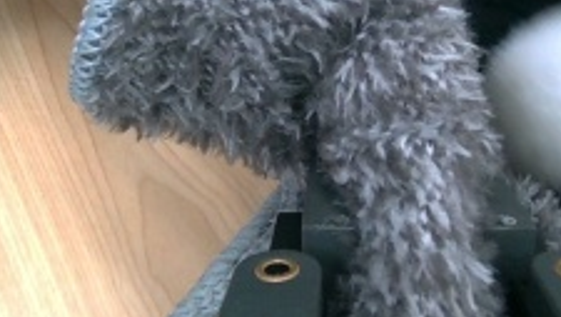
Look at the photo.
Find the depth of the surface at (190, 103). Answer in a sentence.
The photo places the surface at (190, 103) at a depth of 10.2 centimetres.
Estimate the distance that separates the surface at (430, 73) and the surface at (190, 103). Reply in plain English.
Straight-line distance, the surface at (430, 73) to the surface at (190, 103): 4.4 centimetres.
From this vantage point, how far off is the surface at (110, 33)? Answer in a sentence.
From the viewpoint of this photo, the surface at (110, 33) is 10.3 centimetres away.
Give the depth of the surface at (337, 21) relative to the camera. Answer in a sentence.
Seen from the camera, the surface at (337, 21) lies at a depth of 8.9 centimetres.
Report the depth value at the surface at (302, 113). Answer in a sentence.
From where the picture was taken, the surface at (302, 113) is about 9.5 centimetres away.
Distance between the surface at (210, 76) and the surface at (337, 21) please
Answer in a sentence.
The estimated distance from the surface at (337, 21) to the surface at (210, 76) is 2.5 centimetres.
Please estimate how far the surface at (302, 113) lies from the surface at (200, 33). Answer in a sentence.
The surface at (302, 113) and the surface at (200, 33) sit about 2.3 centimetres from each other.
